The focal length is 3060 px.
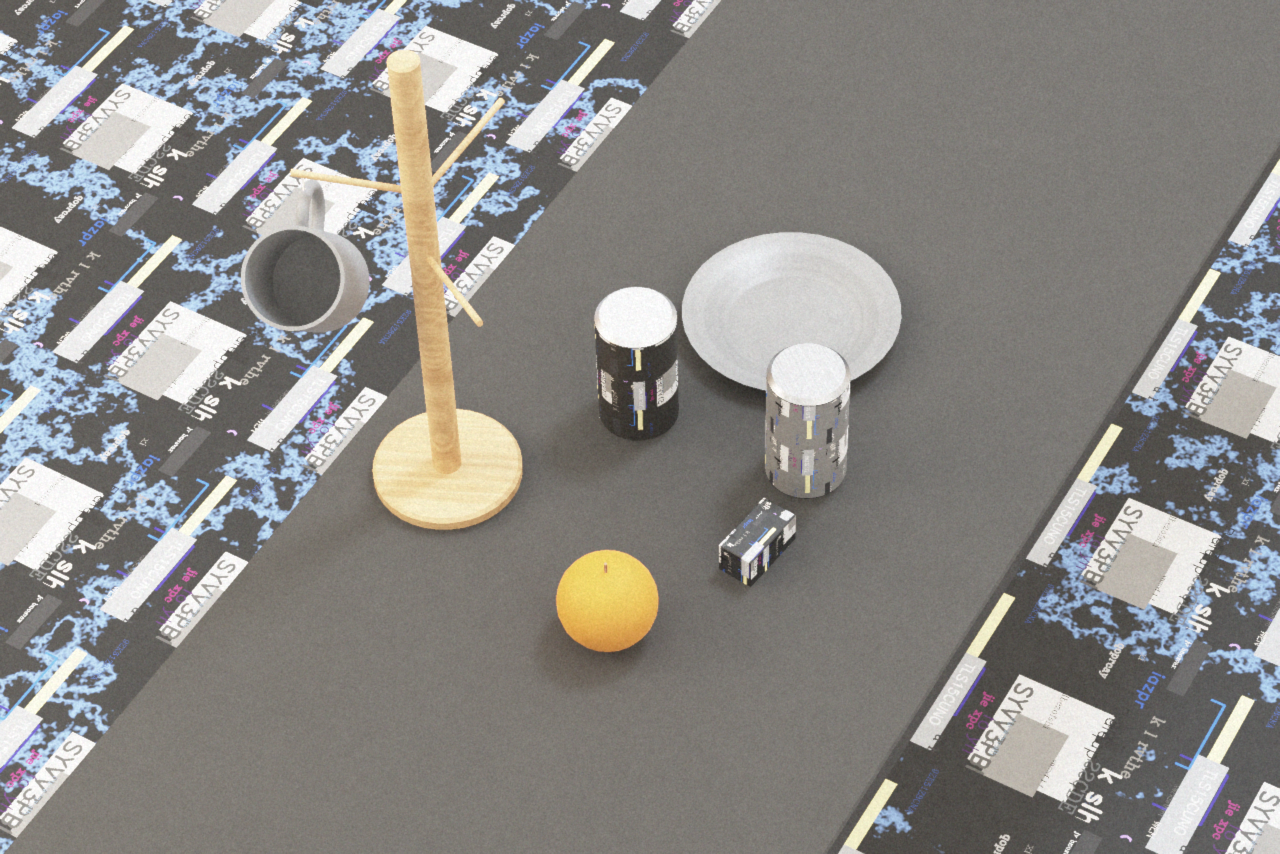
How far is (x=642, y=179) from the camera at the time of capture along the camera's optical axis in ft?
8.915

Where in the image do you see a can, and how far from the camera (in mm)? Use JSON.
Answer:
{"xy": [807, 420], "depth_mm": 2395}

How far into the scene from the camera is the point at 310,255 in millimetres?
2341

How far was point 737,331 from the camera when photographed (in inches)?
101.95

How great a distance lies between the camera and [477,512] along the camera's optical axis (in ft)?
8.053

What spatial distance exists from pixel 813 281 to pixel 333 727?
0.596 m

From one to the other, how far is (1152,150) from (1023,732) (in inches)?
27.18

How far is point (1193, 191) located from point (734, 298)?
16.73 inches

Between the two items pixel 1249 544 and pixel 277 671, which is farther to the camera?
pixel 1249 544

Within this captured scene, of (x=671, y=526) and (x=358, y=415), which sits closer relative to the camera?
(x=671, y=526)

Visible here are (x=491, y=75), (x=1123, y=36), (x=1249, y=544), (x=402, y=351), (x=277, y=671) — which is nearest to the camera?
(x=277, y=671)

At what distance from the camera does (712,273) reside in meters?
2.619

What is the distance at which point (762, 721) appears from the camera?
7.648 ft

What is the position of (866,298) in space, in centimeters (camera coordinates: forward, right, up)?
(260.2, 19.3, 10.9)

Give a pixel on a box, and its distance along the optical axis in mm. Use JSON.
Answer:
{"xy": [757, 542], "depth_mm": 2405}

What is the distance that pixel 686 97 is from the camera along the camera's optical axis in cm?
278.5

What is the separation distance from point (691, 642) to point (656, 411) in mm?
212

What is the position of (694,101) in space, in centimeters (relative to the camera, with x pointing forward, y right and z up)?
(278.2, 5.0, 29.6)

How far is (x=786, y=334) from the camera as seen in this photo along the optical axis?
258.6 cm
